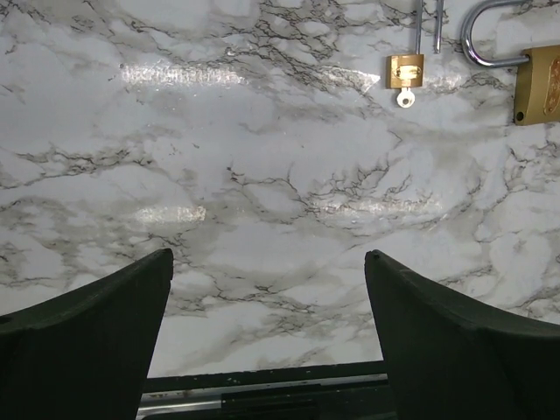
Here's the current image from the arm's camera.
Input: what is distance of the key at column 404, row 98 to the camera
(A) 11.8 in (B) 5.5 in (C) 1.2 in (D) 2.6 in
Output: A
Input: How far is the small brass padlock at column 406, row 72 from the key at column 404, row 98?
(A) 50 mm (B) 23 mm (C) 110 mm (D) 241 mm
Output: B
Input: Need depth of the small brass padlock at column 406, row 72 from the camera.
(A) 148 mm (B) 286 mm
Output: B
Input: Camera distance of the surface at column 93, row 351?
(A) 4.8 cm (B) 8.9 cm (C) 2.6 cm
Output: B
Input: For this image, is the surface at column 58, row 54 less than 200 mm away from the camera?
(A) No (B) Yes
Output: A
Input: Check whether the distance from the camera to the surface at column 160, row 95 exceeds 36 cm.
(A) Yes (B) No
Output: B
